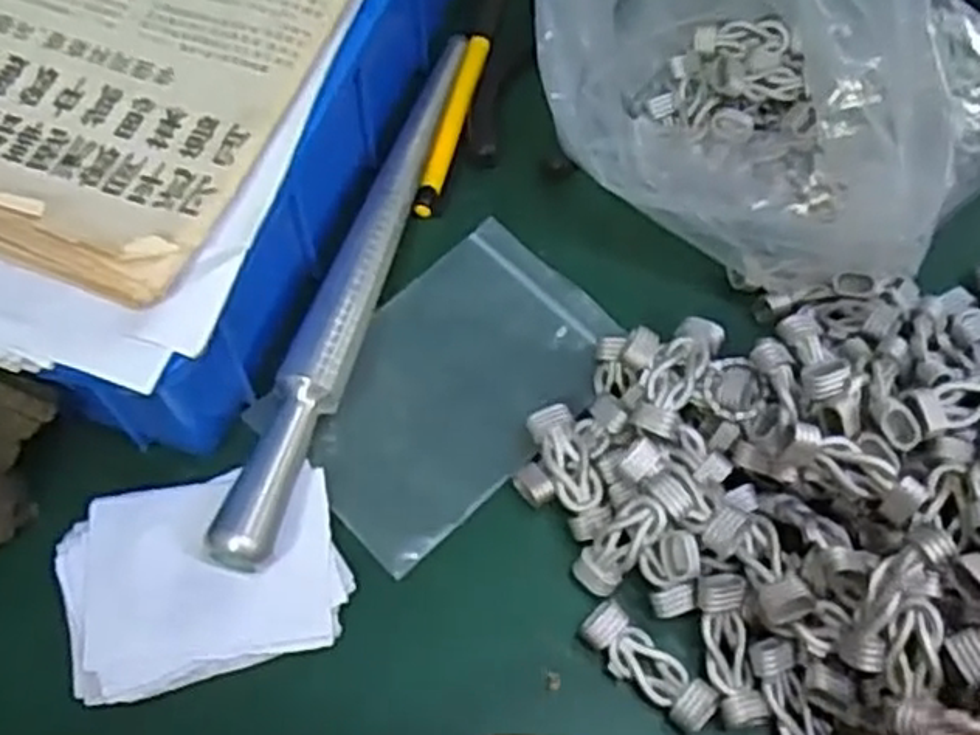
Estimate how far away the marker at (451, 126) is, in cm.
39.6
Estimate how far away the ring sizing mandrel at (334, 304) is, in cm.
35.5
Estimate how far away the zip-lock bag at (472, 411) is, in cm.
34.9
